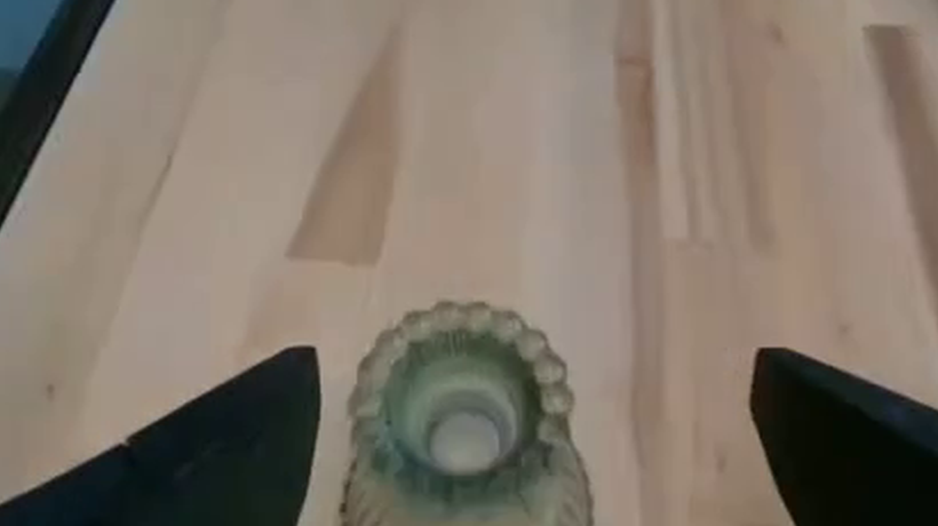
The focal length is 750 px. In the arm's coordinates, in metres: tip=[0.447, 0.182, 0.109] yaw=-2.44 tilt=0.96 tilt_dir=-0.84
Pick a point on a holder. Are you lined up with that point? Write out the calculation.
Holder: at (465, 465)
Going straight down, the gripper lands at: (545, 431)
Gap right in the image ~ -0.014 m
Gap up in the image ~ -0.005 m
Image right, in the arm's axes = (cos(yaw), sin(yaw)) = (cos(-2.44), sin(-2.44)) = (-0.764, -0.645)
Image up, in the arm's axes = (-sin(yaw), cos(yaw)) = (0.645, -0.764)
Move = gap right * image right + gap up * image up = -0.014 * (-0.764, -0.645) + (-0.005) * (0.645, -0.764) = (0.007, 0.013) m
Target = tip + move = (0.447, 0.182) + (0.007, 0.013) = (0.454, 0.195) m
Distance to move = sqrt(0.007**2 + 0.013**2) = 0.015 m
Lined up (within 0.02 m)? 0.015 < 0.02, so yes
